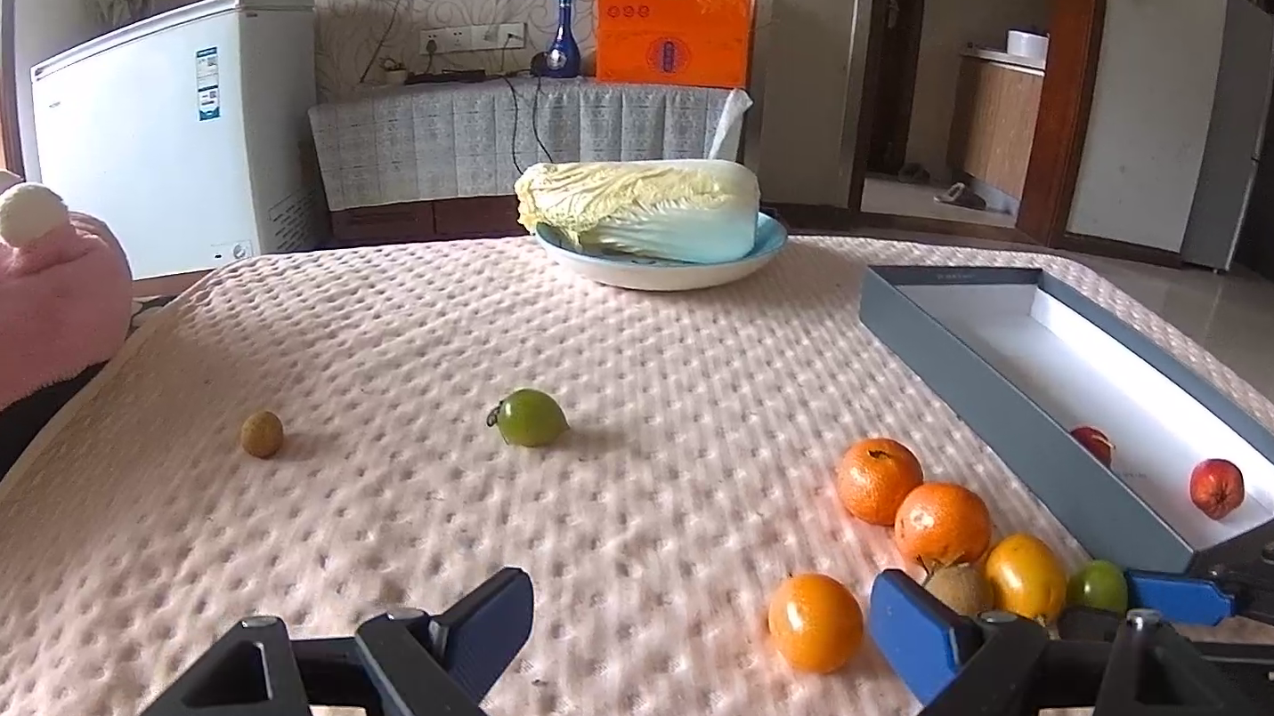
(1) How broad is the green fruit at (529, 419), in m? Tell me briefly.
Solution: 0.030 m or so.
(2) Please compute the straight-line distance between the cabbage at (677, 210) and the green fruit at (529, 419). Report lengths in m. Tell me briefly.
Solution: Around 0.243 m.
